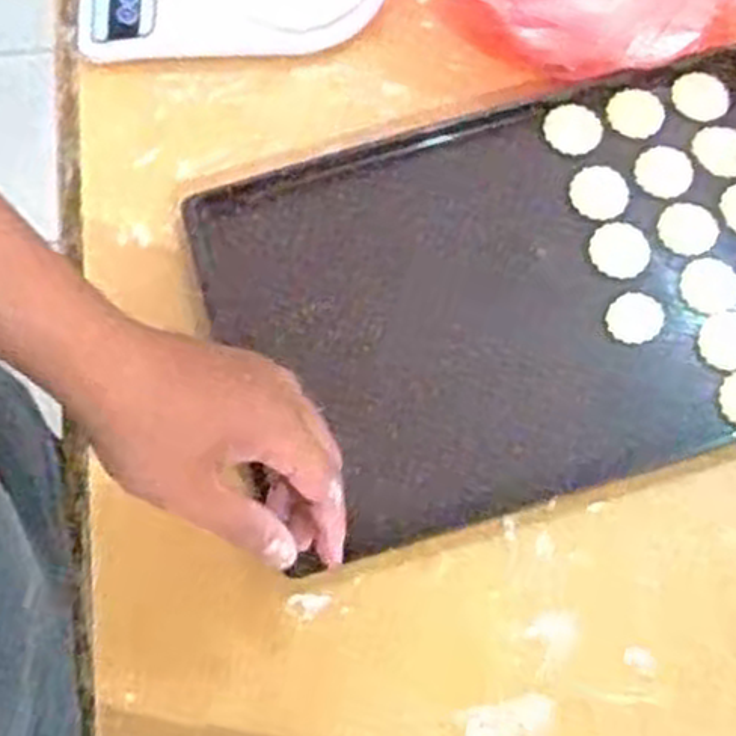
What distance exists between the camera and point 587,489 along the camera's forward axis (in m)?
0.644

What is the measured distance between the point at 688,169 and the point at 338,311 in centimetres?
23.4

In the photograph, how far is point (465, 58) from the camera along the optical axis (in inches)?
28.73

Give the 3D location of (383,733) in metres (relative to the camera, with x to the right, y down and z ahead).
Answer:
(0.008, 0.191, 0.602)

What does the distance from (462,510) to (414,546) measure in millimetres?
35

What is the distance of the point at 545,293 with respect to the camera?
26.79 inches

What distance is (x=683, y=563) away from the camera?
2.061 ft

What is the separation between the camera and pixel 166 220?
2.289ft

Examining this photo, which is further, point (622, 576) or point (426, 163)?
point (426, 163)

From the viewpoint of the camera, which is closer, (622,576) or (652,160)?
(622,576)

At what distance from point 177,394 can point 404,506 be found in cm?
20.3

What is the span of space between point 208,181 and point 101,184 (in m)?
0.065

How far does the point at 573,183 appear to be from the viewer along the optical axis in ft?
2.297

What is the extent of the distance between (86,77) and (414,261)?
237 millimetres

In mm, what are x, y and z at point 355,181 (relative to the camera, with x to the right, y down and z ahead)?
(-8, -116, 710)

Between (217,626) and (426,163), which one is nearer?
(217,626)

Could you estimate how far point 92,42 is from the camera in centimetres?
72.5

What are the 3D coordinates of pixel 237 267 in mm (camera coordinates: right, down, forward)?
(-78, -60, 691)

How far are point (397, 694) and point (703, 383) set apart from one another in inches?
9.71

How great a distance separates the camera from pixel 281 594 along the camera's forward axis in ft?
2.056

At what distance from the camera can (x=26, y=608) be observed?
43.7cm
